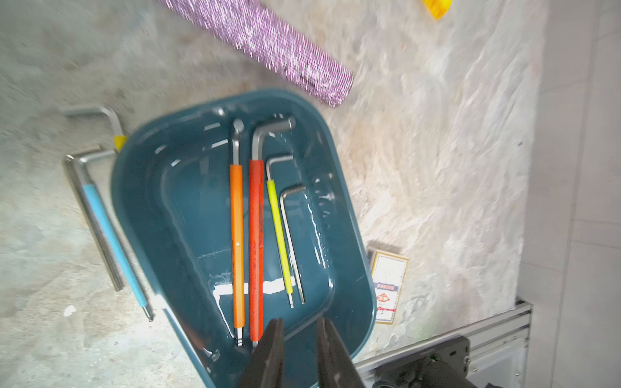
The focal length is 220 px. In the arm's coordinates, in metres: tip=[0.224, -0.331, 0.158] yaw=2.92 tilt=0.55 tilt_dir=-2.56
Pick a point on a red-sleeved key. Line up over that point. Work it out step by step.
Red-sleeved key: at (256, 248)
Going straight down, the gripper lands at: (252, 240)
Error right in the image ≈ 0.003 m
Error up in the image ≈ -0.009 m
Image right, in the arm's axes = (cos(yaw), sin(yaw)) = (cos(2.92), sin(2.92)) = (-0.976, 0.220)
Image up, in the arm's axes = (-sin(yaw), cos(yaw)) = (-0.220, -0.976)
Move = error right × image right + error up × image up = 0.003 × (-0.976, 0.220) + (-0.009) × (-0.220, -0.976) = (-0.001, 0.009) m
Goal = tip + move = (0.224, -0.331) + (-0.001, 0.009) = (0.223, -0.322) m
Length of the move = √((-0.001)² + 0.009²) = 0.009 m
Already lined up (within 0.02 m)? 0.009 < 0.02, so yes
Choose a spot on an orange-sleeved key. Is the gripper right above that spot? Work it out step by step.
Orange-sleeved key: at (236, 248)
Going straight down, the gripper lands at: (252, 240)
Error right in the image ≈ -0.016 m
Error up in the image ≈ -0.007 m
Image right, in the arm's axes = (cos(yaw), sin(yaw)) = (cos(2.92), sin(2.92)) = (-0.976, 0.220)
Image up, in the arm's axes = (-sin(yaw), cos(yaw)) = (-0.220, -0.976)
Move = error right × image right + error up × image up = -0.016 × (-0.976, 0.220) + (-0.007) × (-0.220, -0.976) = (0.017, 0.003) m
Goal = tip + move = (0.224, -0.331) + (0.017, 0.003) = (0.241, -0.328) m
Length of the move = √(0.017² + 0.003²) = 0.017 m
Lined up (within 0.02 m)? 0.017 < 0.02, so yes
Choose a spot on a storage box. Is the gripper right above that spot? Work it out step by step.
Storage box: at (188, 201)
Going straight down, the gripper lands at: (252, 240)
Error right in the image ≈ -0.057 m
Error up in the image ≈ 0.039 m
Image right, in the arm's axes = (cos(yaw), sin(yaw)) = (cos(2.92), sin(2.92)) = (-0.976, 0.220)
Image up, in the arm's axes = (-sin(yaw), cos(yaw)) = (-0.220, -0.976)
Move = error right × image right + error up × image up = -0.057 × (-0.976, 0.220) + 0.039 × (-0.220, -0.976) = (0.047, -0.051) m
Goal = tip + move = (0.224, -0.331) + (0.047, -0.051) = (0.271, -0.382) m
Length of the move = √(0.047² + (-0.051)²) = 0.069 m
Lined up (within 0.02 m)? 0.069 ≥ 0.02, so no
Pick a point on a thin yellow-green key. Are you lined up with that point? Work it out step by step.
Thin yellow-green key: at (279, 234)
Going straight down, the gripper lands at: (252, 240)
Error right in the image ≈ 0.029 m
Error up in the image ≈ 0.001 m
Image right, in the arm's axes = (cos(yaw), sin(yaw)) = (cos(2.92), sin(2.92)) = (-0.976, 0.220)
Image up, in the arm's axes = (-sin(yaw), cos(yaw)) = (-0.220, -0.976)
Move = error right × image right + error up × image up = 0.029 × (-0.976, 0.220) + 0.001 × (-0.220, -0.976) = (-0.029, 0.005) m
Goal = tip + move = (0.224, -0.331) + (-0.029, 0.005) = (0.195, -0.326) m
Length of the move = √((-0.029)² + 0.005²) = 0.029 m
Lined up (within 0.02 m)? 0.029 ≥ 0.02, so no
